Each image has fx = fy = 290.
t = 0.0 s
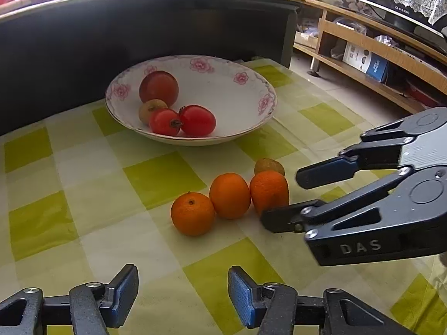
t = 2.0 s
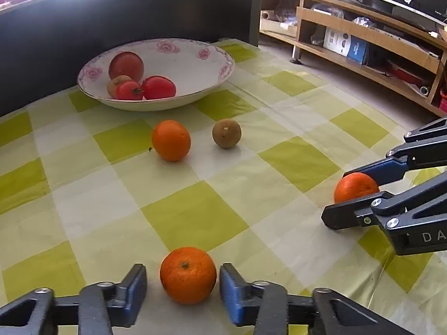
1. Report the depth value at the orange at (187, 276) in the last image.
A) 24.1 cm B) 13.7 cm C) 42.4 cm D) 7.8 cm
B
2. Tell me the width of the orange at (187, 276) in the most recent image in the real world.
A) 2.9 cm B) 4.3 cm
A
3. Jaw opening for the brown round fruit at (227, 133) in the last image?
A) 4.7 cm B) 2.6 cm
B
